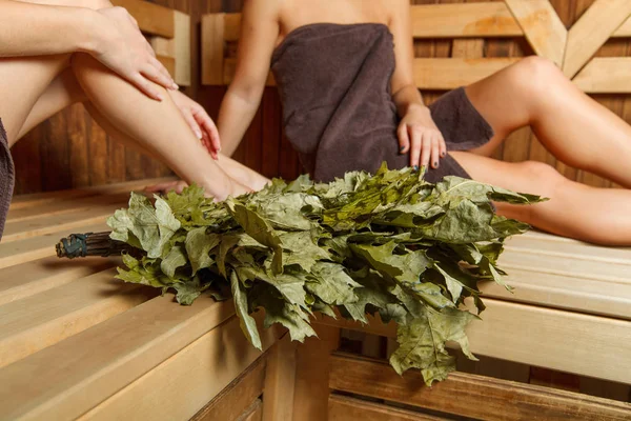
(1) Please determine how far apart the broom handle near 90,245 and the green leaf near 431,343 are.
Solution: Approximately 19.7in
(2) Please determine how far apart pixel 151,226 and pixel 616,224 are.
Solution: Approximately 31.2in
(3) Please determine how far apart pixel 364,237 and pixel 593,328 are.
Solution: Approximately 14.4in
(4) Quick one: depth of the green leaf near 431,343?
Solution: Approximately 42.0in
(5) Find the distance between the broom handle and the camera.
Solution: Approximately 43.7in
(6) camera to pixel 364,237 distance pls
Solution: Approximately 41.2in
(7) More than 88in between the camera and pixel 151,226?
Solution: Nope
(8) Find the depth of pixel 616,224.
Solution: Approximately 52.3in
